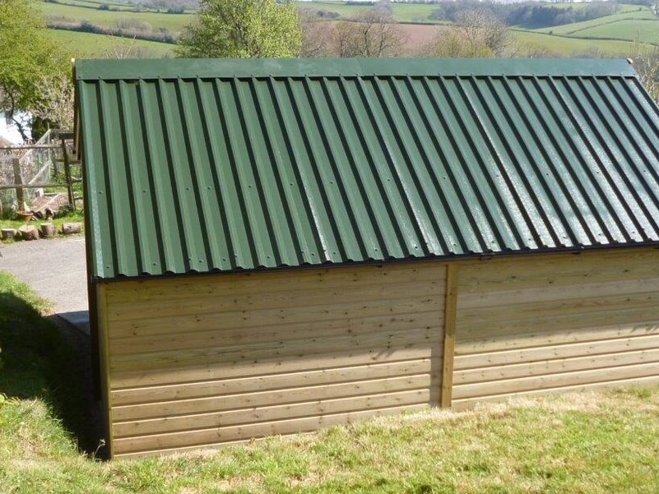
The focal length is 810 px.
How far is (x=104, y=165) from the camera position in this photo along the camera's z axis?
30.1 feet

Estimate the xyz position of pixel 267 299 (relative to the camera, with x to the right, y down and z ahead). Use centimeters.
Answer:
(-69, 59, 899)

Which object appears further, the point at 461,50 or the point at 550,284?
the point at 461,50

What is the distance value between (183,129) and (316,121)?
1.71 meters

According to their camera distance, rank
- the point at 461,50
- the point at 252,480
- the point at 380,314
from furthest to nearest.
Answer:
1. the point at 461,50
2. the point at 380,314
3. the point at 252,480

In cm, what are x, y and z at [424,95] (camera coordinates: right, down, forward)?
(132, -210, 1119)

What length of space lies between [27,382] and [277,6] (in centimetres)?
3909

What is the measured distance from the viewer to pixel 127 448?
8882 millimetres

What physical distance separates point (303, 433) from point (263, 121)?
387cm

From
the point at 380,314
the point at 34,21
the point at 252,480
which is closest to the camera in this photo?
the point at 252,480

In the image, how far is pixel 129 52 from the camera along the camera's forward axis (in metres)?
62.4

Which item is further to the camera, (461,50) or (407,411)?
(461,50)

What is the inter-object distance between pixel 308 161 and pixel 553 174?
321 cm

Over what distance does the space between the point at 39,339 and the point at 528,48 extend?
6886 centimetres

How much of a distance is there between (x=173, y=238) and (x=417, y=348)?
317cm

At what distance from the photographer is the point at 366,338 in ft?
30.8

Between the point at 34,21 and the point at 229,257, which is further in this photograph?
the point at 34,21

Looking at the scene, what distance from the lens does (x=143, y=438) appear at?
8912mm

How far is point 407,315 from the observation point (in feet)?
31.1

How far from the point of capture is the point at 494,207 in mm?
9870

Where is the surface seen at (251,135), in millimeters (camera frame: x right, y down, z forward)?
(-964, -1380, 9952)

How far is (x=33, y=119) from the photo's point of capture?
40474mm

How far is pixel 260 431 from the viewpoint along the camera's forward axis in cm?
930
